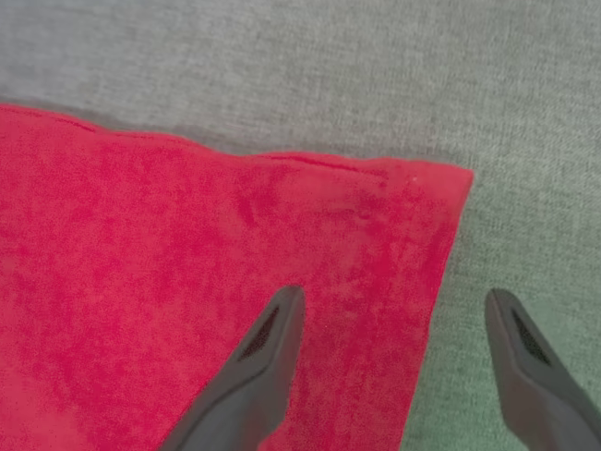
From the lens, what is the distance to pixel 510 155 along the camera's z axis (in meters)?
0.131

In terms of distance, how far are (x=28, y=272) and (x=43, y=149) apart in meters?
0.036

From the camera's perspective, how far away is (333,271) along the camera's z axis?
0.130 metres

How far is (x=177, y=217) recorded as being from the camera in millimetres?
140

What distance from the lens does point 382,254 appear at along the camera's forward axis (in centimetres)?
12.7

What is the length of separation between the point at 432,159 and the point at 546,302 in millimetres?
54

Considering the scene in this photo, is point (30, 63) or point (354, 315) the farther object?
point (30, 63)

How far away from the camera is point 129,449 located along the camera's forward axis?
13.2 cm

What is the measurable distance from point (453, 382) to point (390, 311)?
2.7cm

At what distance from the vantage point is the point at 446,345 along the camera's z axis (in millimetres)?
126

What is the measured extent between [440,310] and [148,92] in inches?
4.36

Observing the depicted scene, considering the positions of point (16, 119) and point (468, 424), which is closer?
point (468, 424)

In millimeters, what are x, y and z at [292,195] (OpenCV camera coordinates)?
(-2, -8, 132)

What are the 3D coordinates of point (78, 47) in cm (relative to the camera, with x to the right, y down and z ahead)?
(-7.0, -5.6, 15.6)

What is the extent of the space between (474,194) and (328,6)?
7.8 cm

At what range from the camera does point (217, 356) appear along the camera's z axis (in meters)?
0.132

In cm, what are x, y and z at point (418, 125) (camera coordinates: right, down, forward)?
(3.6, -3.1, 13.6)

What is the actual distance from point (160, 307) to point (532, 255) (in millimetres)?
108

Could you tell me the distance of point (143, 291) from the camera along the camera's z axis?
0.455 feet

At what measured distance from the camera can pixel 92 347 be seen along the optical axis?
0.456ft
